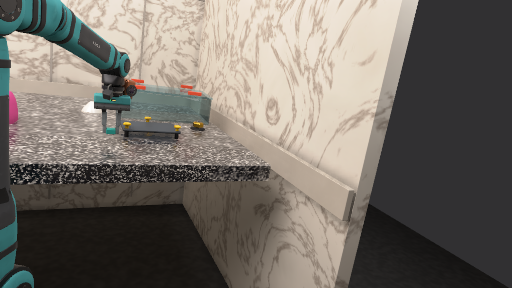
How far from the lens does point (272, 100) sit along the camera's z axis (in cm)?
149.6

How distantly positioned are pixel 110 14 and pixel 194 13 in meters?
0.553

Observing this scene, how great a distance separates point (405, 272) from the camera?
228.7cm

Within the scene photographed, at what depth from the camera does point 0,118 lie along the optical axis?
24.65 inches

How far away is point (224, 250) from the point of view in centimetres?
193.7

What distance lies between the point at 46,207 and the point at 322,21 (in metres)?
2.215

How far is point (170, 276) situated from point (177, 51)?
149.8 centimetres

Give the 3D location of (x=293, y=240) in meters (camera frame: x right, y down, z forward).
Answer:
(0.143, 0.368, 1.311)

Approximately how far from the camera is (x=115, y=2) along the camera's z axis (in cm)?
220.1

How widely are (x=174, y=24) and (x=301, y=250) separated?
1.816 metres

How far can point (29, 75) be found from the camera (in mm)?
2114

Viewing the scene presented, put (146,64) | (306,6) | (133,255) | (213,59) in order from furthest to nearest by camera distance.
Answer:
1. (146,64)
2. (213,59)
3. (133,255)
4. (306,6)

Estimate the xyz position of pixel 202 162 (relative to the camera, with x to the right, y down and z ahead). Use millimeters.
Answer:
(-178, 61, 1140)

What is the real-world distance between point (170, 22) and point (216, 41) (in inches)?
17.09

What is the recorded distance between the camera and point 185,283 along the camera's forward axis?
183.8 centimetres

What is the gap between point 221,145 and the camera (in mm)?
1395

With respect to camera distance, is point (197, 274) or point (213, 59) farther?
point (213, 59)

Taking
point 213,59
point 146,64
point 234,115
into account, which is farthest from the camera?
point 146,64

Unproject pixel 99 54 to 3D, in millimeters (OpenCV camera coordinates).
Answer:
(-437, -250, 958)

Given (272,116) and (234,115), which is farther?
(234,115)

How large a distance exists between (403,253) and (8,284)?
2.496 metres

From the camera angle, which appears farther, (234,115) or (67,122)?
(234,115)

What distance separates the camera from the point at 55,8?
0.730 meters
